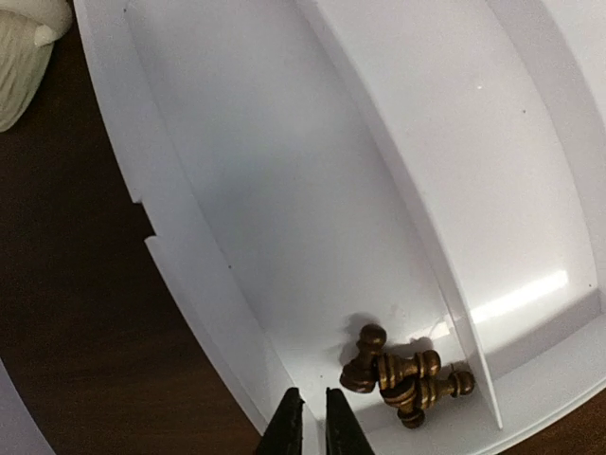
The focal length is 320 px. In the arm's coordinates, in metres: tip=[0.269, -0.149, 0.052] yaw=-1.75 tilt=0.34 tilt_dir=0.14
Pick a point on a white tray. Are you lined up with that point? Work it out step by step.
White tray: at (258, 116)
Spot straight below the gripper: (325, 350)
Error right in the picture ≈ -0.028 m
Error up in the picture ≈ 0.099 m
Picture right, in the arm's axes = (cos(yaw), sin(yaw)) = (cos(-1.75), sin(-1.75)) = (-0.178, -0.984)
Picture up, in the arm's axes = (-sin(yaw), cos(yaw)) = (0.984, -0.178)
Move = error right × picture right + error up × picture up = -0.028 × (-0.178, -0.984) + 0.099 × (0.984, -0.178) = (0.102, 0.010) m
New position = tip + move = (0.269, -0.149) + (0.102, 0.010) = (0.371, -0.139) m
Length of the move = √(0.102² + 0.010²) = 0.102 m
Lined up (within 0.02 m)? 0.102 ≥ 0.02, so no
